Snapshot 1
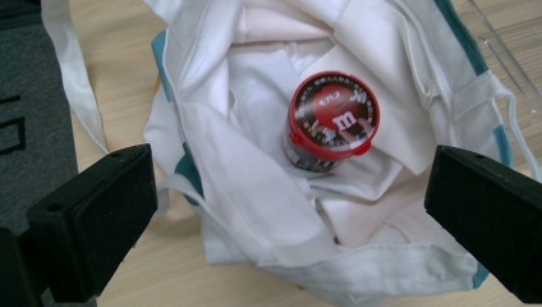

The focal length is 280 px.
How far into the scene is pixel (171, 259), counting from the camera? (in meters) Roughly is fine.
I'd estimate 0.24 metres.
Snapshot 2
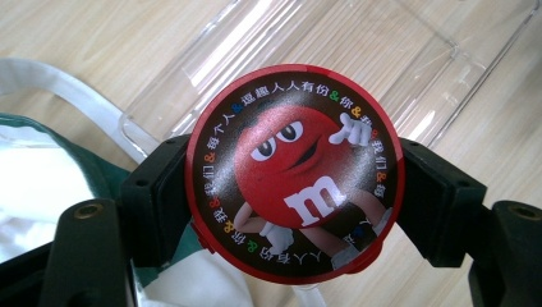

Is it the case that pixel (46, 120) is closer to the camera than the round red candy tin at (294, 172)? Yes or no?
no
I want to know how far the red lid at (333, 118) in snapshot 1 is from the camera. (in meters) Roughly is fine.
About 0.19 metres.
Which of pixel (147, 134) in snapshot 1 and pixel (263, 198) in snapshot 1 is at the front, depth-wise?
That would be pixel (263, 198) in snapshot 1.
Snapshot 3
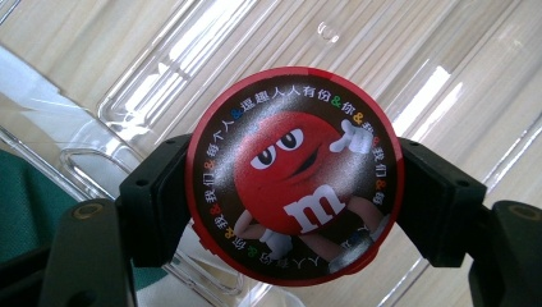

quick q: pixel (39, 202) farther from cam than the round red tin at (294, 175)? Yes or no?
yes
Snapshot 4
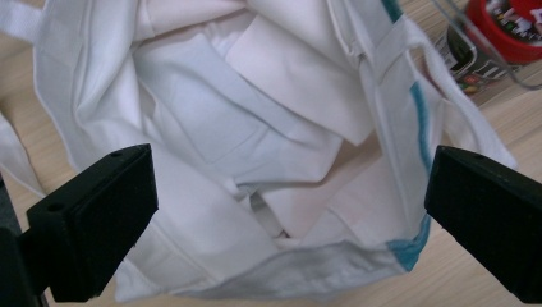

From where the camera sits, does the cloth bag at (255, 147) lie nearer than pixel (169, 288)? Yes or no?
no
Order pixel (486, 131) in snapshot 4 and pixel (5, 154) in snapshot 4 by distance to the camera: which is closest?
Closer: pixel (486, 131) in snapshot 4
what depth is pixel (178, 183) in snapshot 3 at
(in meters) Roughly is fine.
0.08 metres from the camera.
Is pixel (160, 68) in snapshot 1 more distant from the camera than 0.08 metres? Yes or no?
yes
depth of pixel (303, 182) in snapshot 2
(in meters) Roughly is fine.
Close to 0.08 metres.
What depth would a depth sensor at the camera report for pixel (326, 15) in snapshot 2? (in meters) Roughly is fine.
About 0.26 metres.
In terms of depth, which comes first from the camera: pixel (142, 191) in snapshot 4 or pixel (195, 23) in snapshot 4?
Closer: pixel (142, 191) in snapshot 4
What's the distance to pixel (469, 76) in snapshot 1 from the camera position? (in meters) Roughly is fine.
Depth: 0.20 metres.
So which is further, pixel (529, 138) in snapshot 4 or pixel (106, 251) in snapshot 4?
Pixel (529, 138) in snapshot 4 sits farther back.
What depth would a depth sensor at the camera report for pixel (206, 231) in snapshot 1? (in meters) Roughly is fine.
It's 0.16 metres away.
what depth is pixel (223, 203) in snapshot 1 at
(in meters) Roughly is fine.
Somewhere near 0.19 metres.
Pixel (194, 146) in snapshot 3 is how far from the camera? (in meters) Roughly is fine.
I'd say 0.08 metres.
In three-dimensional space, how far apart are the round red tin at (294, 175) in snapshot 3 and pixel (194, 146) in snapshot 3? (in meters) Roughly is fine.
Approximately 0.03 metres.
